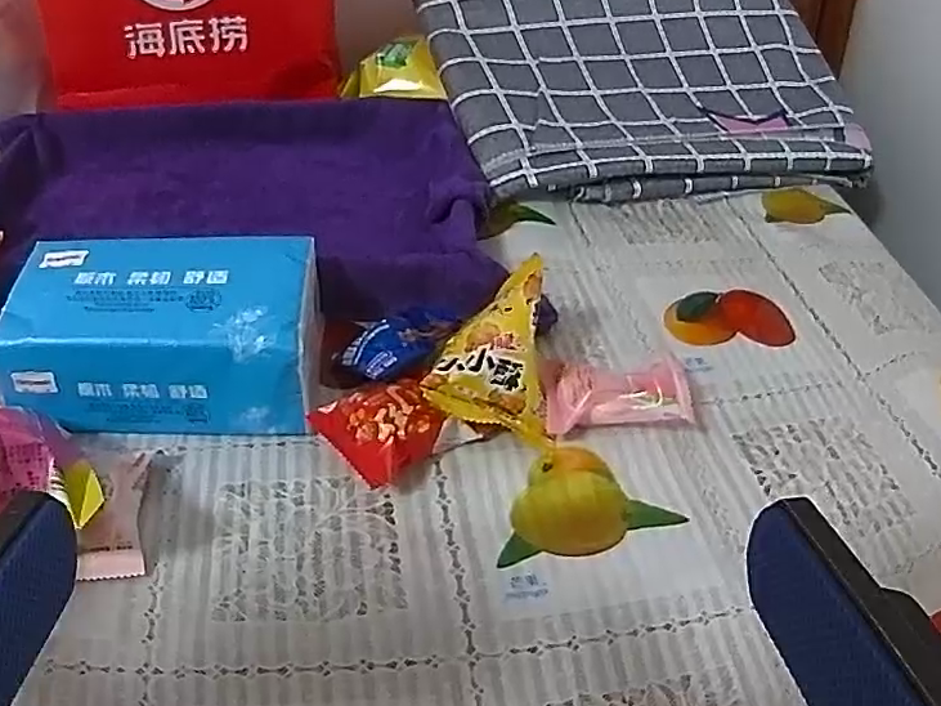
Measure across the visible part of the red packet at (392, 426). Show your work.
Real size ≈ 3.9 cm
Edges: (372, 386), (412, 463)
Apparent size = √((412 - 372)² + (463 - 386)²) = 87 px
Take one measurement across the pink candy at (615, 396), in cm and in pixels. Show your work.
Real size ≈ 6.8 cm
Edges: (549, 398), (692, 394)
Apparent size = √((692 - 549)² + (398 - 394)²) = 143 px
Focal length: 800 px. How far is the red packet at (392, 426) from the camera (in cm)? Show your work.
Depth = focal length × real size / apparent size = 800 × 3.9 / 87 = 35.9 cm
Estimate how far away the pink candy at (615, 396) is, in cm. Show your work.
Depth = focal length × real size / apparent size = 800 × 6.8 / 143 = 38.0 cm
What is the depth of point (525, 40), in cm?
61.4
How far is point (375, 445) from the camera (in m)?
0.340
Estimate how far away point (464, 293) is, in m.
0.425
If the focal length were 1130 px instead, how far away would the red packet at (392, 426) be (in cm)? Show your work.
Depth = focal length × real size / apparent size = 1130 × 3.9 / 87 = 50.7 cm
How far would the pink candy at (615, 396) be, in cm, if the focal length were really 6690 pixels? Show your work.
Depth = focal length × real size / apparent size = 6690 × 6.8 / 143 = 318.1 cm
